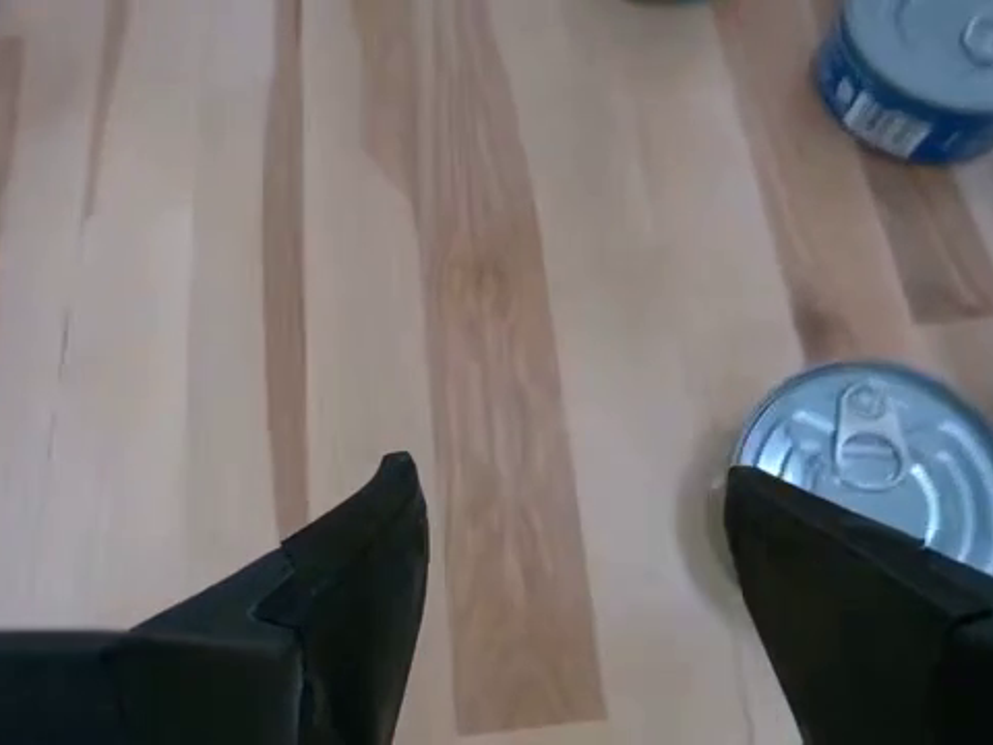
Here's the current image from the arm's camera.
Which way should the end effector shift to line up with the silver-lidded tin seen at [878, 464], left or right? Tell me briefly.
For the silver-lidded tin seen at [878, 464], it's right.
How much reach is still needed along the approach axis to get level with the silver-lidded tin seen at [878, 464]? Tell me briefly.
About 8.1 centimeters.
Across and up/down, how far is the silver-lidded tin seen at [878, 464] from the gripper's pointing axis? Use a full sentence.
Move the gripper 9.5 centimeters to the right and 3.9 centimeters down.
